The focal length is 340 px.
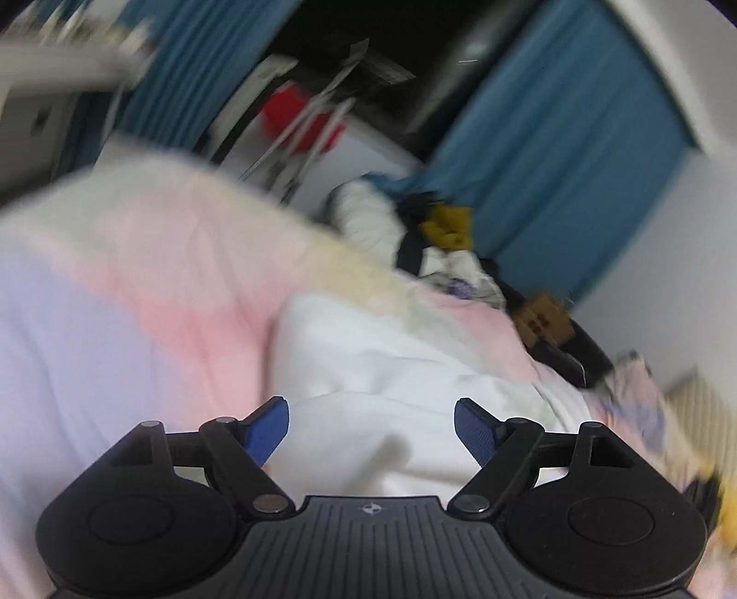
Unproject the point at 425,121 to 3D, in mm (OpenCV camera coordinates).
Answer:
(296, -1063, 1669)

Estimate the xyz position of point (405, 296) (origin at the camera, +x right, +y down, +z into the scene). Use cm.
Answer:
(6.9, -3.8, 69.6)

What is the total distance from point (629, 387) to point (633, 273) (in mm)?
1064

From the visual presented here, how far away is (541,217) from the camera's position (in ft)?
5.742

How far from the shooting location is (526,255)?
6.169 ft

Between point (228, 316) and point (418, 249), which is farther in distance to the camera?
point (418, 249)

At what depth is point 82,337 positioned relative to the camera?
0.201 meters

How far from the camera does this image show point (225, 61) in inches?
46.82

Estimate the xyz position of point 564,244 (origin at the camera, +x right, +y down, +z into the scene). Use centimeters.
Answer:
(118.6, -43.3, 184.9)

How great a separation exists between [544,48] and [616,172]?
87.4cm

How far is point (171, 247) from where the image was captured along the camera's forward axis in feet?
1.161

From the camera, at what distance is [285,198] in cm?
138.7

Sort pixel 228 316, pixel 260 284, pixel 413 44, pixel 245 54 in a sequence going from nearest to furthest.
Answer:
pixel 228 316, pixel 260 284, pixel 245 54, pixel 413 44

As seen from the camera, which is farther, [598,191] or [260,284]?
[598,191]

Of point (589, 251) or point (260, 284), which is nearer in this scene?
point (260, 284)

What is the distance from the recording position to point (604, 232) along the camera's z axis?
70.91 inches

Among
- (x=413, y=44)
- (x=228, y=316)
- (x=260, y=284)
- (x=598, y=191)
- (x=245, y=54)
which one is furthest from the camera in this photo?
(x=598, y=191)

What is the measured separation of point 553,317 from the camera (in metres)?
1.768

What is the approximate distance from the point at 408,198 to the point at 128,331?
137.7cm

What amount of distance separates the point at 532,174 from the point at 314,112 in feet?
3.925

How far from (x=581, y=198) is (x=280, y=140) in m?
1.690

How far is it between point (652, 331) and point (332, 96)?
82.73 inches

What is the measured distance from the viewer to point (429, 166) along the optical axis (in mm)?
1490
